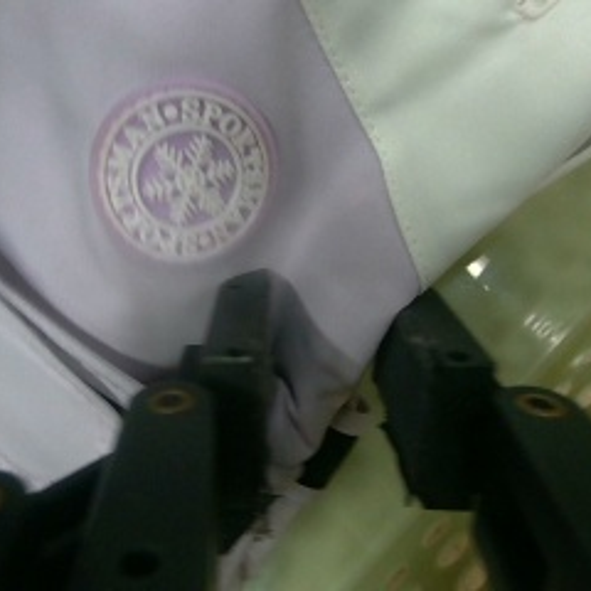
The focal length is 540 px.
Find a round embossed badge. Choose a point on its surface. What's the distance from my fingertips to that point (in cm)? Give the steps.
Where the fingertips would meet: at (312, 326), depth ≈ 11.2 cm
Round embossed badge: at (180, 148), depth ≈ 8.7 cm
Forward = object depth − fingertip depth = 8.7 − 11.2 = -2.5 cm
Right of the fingertips ≈ -2.3 cm
Down from the fingertips ≈ -3.0 cm
Distance = √(forward² + right² + down²) = √((-2.5)² + (-2.3)² + (-3.0)²) = 4.5 cm
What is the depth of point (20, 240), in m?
0.09
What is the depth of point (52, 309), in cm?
9.2
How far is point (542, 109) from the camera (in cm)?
8.6
